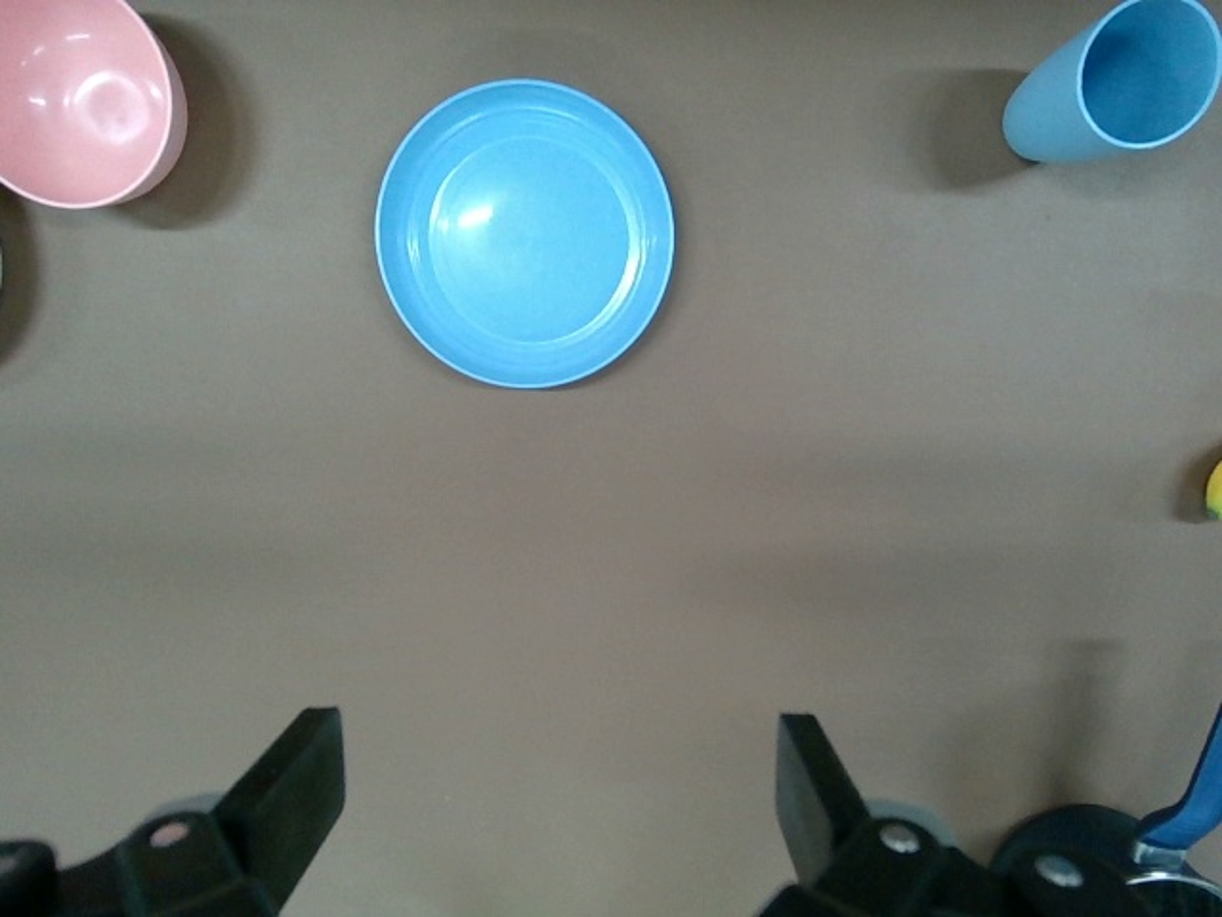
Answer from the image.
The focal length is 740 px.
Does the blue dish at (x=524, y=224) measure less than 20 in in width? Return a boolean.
True
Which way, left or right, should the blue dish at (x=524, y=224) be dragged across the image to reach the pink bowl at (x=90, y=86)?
left
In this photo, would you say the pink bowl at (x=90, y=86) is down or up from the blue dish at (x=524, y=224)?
up
